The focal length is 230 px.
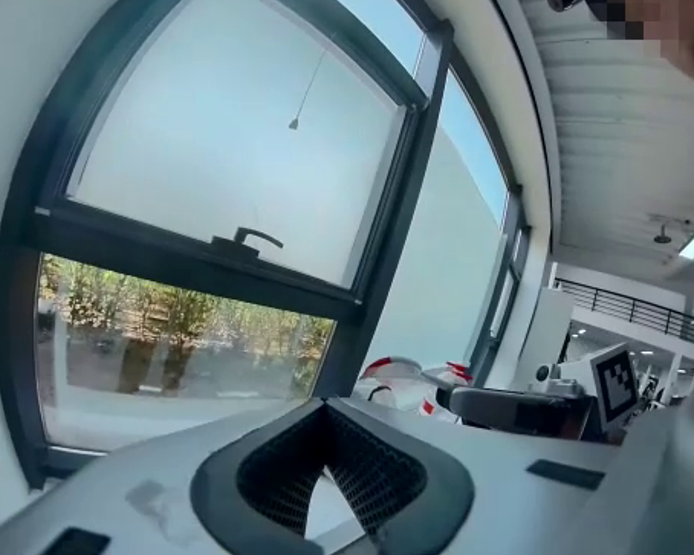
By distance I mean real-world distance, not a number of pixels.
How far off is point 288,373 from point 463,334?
157.6cm

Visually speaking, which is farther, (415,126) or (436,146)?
(436,146)

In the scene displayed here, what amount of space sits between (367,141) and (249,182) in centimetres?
45.8

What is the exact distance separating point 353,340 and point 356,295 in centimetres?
15.4

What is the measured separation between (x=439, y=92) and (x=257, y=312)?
111.3cm

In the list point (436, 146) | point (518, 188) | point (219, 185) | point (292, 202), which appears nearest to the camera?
point (219, 185)

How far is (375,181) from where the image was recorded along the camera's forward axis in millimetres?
811

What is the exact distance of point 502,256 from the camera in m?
2.02

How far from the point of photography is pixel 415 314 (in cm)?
118.3

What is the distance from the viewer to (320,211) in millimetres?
692

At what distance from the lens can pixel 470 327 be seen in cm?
188.6

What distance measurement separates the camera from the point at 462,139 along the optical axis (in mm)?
1262

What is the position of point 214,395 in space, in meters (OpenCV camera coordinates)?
(-0.405, 0.369, 0.599)

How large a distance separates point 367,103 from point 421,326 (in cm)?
109.3

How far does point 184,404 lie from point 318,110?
98.3 centimetres

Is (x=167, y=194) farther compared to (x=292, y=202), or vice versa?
(x=292, y=202)

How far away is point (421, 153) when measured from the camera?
778 millimetres

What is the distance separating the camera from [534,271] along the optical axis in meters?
2.55

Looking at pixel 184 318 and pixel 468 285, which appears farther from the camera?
pixel 468 285

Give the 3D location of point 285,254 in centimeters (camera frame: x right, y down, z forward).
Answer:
(-17.6, -6.7, 64.1)

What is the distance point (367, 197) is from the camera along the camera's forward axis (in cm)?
80.7

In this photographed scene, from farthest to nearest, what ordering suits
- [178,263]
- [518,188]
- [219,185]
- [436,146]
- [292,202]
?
[518,188] → [436,146] → [292,202] → [219,185] → [178,263]

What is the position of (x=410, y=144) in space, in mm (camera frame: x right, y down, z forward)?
(238, -484, 779)
